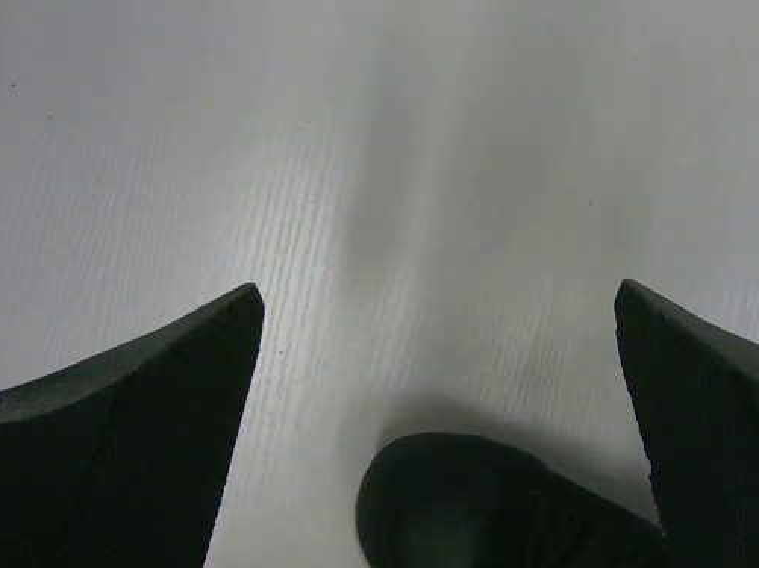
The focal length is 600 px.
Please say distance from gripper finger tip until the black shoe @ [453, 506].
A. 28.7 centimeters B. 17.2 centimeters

B

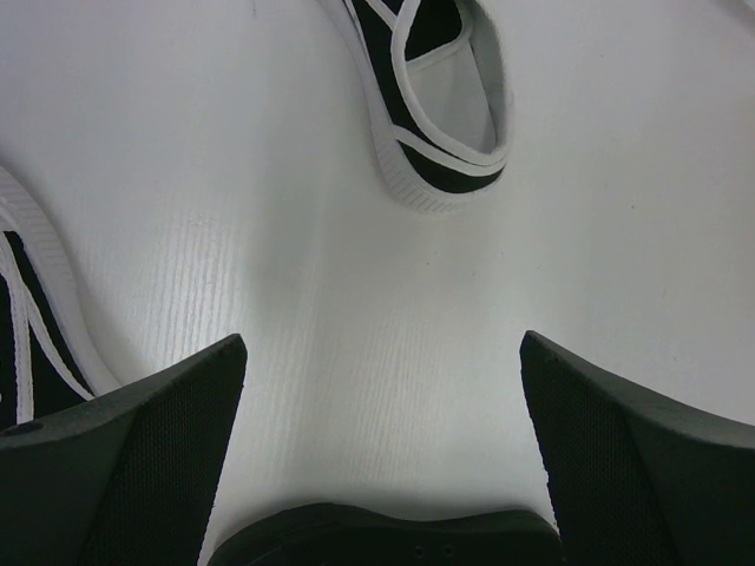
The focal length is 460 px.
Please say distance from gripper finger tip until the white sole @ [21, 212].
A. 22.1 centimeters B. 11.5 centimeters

A

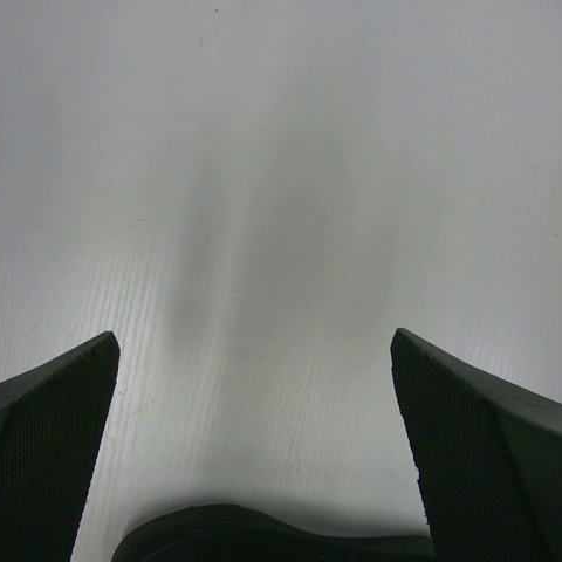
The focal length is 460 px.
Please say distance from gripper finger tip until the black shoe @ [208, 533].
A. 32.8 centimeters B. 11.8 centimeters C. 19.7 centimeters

C

